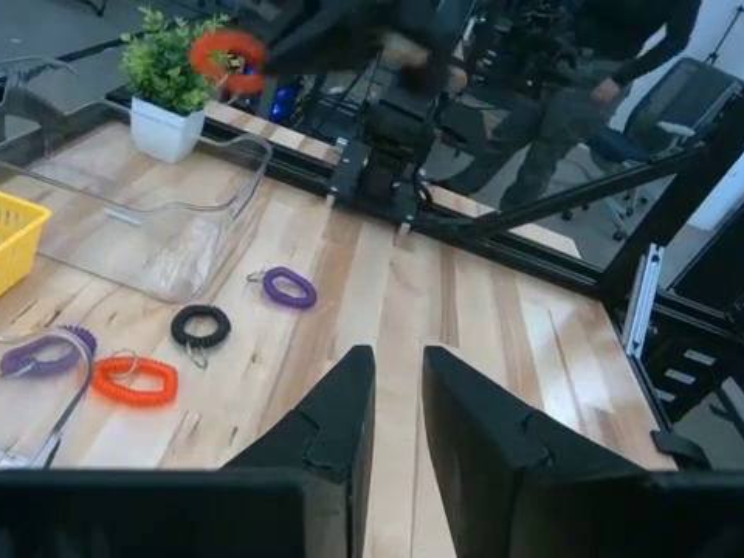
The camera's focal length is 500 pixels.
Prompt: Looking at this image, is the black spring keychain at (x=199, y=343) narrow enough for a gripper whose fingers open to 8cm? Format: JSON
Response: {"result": true}

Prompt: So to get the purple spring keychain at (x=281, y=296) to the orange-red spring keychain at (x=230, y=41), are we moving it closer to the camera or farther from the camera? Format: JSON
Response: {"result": "closer"}

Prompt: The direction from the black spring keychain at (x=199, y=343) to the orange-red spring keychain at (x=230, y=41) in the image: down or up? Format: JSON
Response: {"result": "up"}

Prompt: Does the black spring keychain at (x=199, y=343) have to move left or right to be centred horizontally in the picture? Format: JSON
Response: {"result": "right"}

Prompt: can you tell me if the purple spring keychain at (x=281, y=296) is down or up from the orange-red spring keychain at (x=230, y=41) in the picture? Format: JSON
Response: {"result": "down"}

